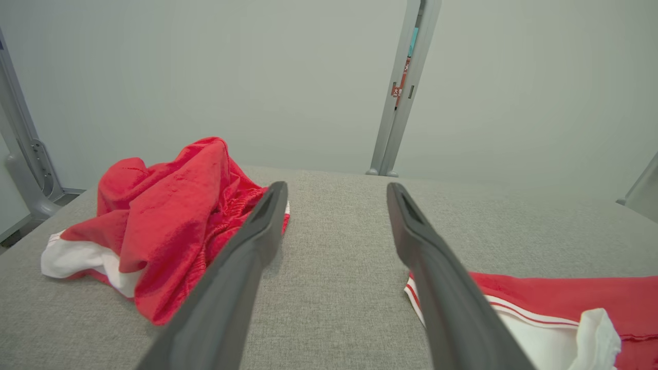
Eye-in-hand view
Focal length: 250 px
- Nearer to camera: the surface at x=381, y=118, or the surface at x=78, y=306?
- the surface at x=78, y=306
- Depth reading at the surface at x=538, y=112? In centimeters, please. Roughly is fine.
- about 72 cm
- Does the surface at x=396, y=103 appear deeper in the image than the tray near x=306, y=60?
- I can't spot any tray.
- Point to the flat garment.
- x=566, y=303
